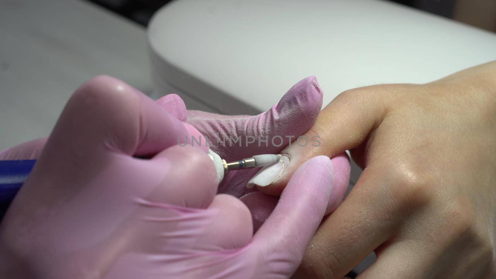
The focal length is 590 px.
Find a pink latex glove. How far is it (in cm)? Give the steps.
Location: (263, 126)
Edges: (157, 101), (347, 158)
Apparent size = √((347 - 157)² + (158 - 101)²) = 198 px
Physical size ≈ 5.6 cm
Distance = focal length · physical size / apparent size = 590 · 5.6 / 198 = 16.7 cm
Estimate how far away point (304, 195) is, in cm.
15.0
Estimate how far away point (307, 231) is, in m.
0.15
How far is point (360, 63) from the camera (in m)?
0.22
